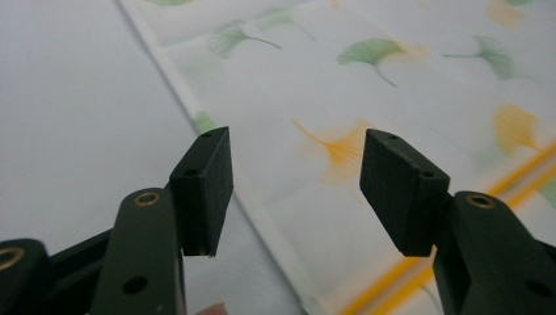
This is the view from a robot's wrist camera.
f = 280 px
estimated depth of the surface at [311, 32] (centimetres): 25.4
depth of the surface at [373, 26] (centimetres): 26.3
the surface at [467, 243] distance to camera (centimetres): 6.2
